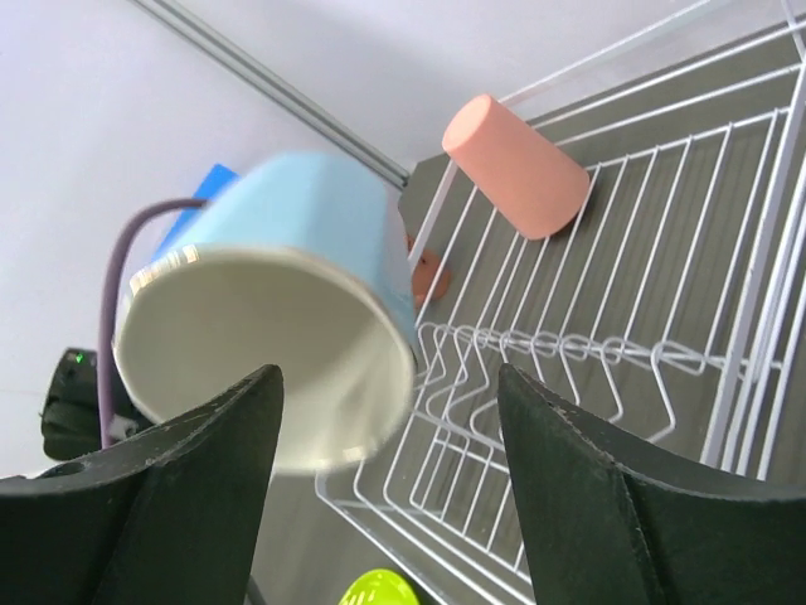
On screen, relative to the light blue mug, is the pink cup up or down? Up
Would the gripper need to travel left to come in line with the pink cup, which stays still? No
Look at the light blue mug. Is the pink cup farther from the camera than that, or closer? Farther
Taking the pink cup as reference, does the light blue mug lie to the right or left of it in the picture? Left
